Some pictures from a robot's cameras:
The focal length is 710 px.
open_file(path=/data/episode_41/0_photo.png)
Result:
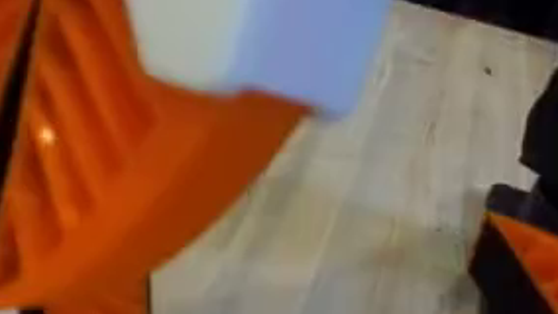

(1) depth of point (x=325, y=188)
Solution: 532 millimetres.
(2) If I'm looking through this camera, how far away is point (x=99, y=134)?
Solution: 119 millimetres.
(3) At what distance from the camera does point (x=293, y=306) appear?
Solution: 418 millimetres.
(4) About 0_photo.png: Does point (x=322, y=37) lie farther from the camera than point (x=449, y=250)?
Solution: No.
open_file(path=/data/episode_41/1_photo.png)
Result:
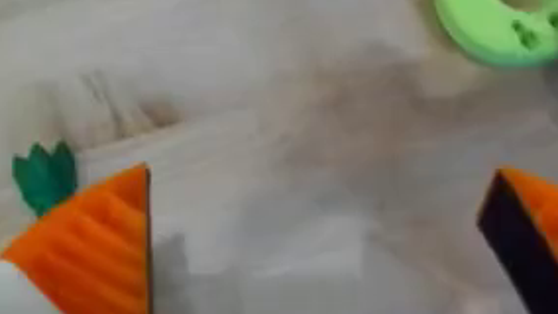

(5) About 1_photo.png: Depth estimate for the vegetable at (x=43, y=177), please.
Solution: 403 millimetres.
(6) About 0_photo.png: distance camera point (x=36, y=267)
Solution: 125 millimetres.
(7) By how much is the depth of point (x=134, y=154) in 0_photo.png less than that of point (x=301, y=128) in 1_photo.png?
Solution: 326 millimetres.
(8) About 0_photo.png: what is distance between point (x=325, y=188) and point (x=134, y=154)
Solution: 423 millimetres.
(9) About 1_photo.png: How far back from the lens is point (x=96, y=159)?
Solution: 418 millimetres.
